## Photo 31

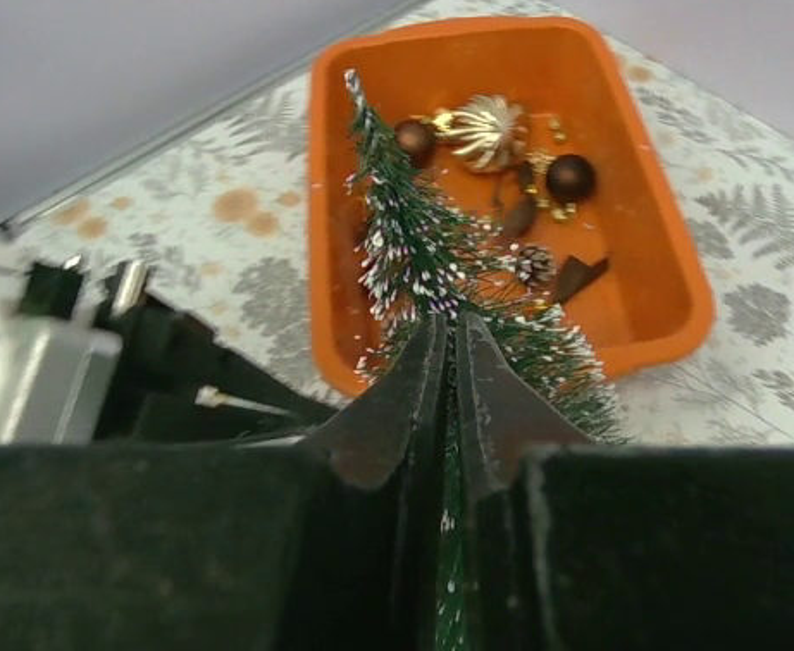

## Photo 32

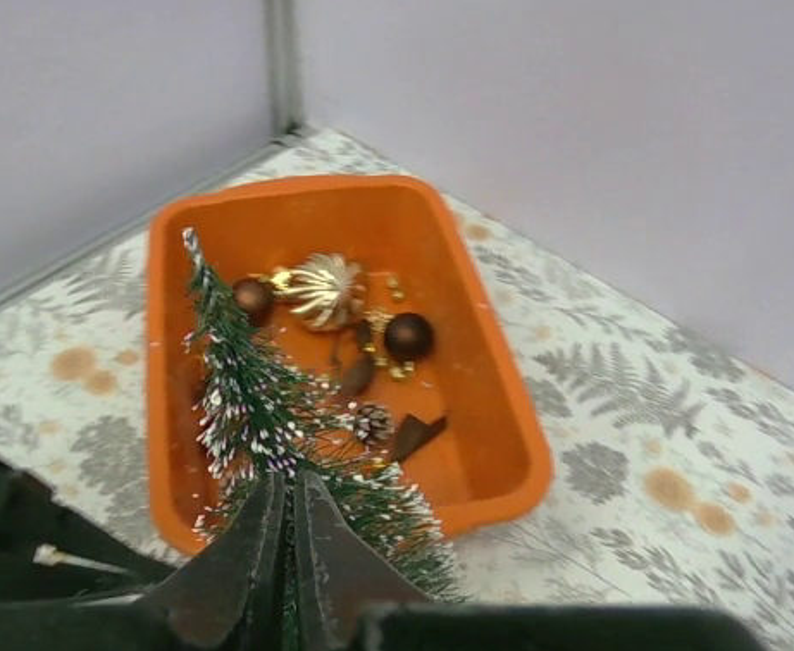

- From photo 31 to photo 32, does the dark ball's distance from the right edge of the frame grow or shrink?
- Grow.
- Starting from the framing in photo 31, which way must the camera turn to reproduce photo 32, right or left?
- Right.
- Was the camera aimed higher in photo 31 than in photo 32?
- No.
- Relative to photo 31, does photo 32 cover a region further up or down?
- Up.
